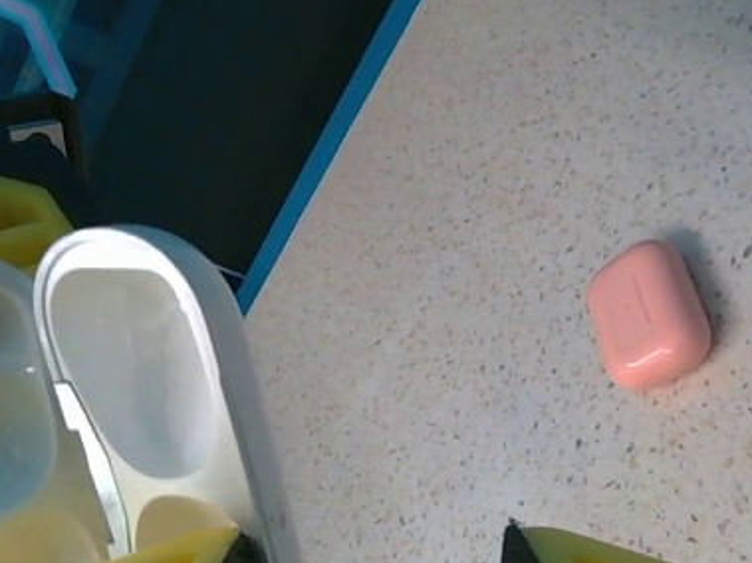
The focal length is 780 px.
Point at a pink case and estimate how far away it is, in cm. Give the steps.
Position in the image: (653, 336)
Edges: (621, 254), (671, 379)
Span in the image = sqrt((671 - 621)**2 + (379 - 254)**2) = 135 px
Actual span ~ 5.6 cm
Distance = focal length * actual span / span in the image = 780 * 5.6 / 135 = 32.4 cm
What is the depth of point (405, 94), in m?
0.58
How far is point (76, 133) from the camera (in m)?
0.18
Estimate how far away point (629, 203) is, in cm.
35.7
